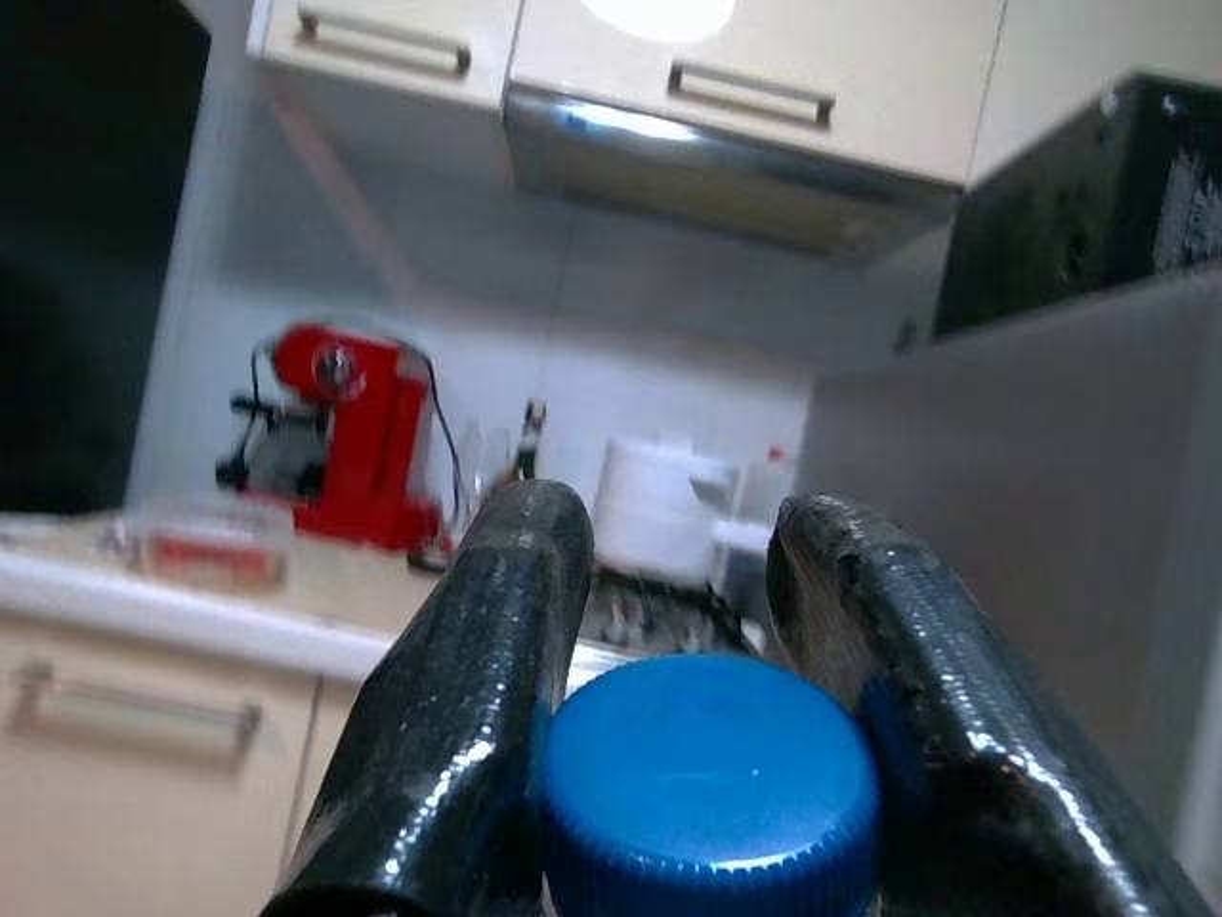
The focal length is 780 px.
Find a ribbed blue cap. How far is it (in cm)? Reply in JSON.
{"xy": [707, 784], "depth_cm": 6.0}
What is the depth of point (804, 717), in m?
0.066
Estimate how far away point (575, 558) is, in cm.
8.6
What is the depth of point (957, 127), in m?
0.964
